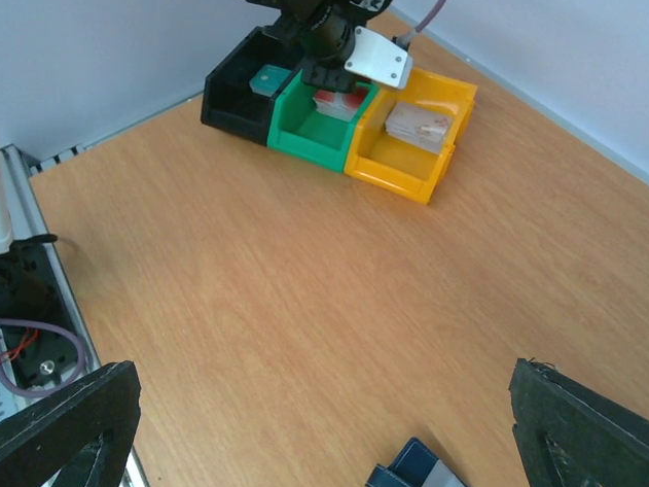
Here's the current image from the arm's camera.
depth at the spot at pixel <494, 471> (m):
0.385
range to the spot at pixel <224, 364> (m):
0.450
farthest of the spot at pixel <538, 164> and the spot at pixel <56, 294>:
spot at pixel <538, 164>
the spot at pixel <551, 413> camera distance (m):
0.078
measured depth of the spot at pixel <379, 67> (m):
0.481
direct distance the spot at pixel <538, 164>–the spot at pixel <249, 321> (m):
0.450
